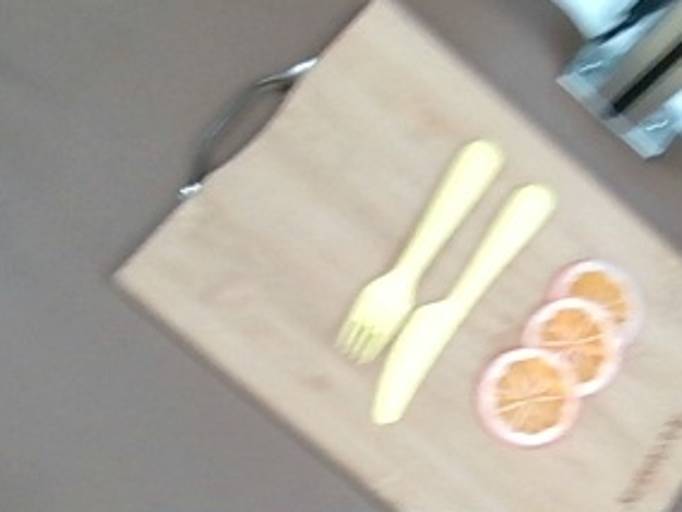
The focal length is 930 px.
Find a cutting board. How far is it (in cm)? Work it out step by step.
Location: (255, 268)
Edges: (254, 140), (668, 509)
Apparent size = sqrt((668 - 254)^2 + (509 - 140)^2) = 555 px
Actual size: about 32.3 cm
Distance from the camera = focal length * actual size / apparent size = 930 * 32.3 / 555 = 54.1 cm
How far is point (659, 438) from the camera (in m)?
0.558
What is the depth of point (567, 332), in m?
0.547
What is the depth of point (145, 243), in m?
0.515
